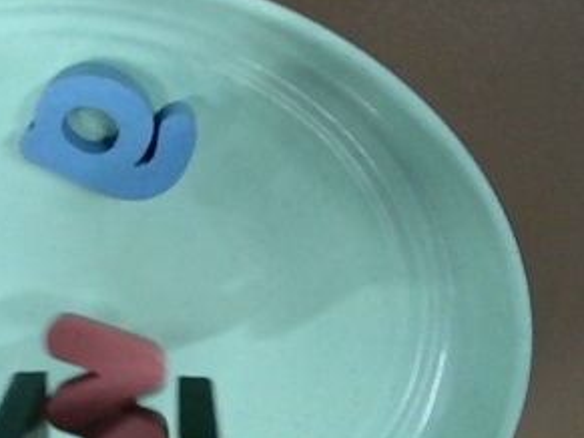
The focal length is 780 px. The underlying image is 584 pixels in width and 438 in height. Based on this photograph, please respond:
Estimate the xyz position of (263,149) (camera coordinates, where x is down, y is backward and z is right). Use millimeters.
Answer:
(-15, -166, -6)

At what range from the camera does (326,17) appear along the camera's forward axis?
0.520 feet

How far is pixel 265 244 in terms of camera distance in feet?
0.585

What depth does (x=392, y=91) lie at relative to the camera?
0.466 ft

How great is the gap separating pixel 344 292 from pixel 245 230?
0.028m

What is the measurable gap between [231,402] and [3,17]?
0.111m

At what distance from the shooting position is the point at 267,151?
0.166 metres

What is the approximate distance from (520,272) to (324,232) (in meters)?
0.041

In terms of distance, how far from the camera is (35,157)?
0.499ft

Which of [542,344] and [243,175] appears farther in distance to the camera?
[542,344]

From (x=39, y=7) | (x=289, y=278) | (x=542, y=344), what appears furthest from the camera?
(x=542, y=344)

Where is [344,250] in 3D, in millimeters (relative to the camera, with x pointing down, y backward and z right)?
(7, -181, 11)

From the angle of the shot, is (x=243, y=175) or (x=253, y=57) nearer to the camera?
(x=253, y=57)

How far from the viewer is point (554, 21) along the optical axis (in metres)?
0.167

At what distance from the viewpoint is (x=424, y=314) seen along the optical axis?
186 millimetres

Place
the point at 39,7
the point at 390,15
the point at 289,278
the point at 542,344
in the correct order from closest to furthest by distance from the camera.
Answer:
the point at 39,7
the point at 390,15
the point at 289,278
the point at 542,344

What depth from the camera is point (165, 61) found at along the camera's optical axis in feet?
0.498

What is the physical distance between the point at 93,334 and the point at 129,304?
0.88 inches

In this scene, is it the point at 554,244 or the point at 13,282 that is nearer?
the point at 13,282

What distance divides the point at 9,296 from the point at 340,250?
7.7 cm

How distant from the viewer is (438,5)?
0.529ft

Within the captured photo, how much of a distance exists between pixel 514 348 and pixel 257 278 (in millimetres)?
56

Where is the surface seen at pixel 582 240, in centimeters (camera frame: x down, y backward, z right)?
(0.4, -19.7, 6.7)
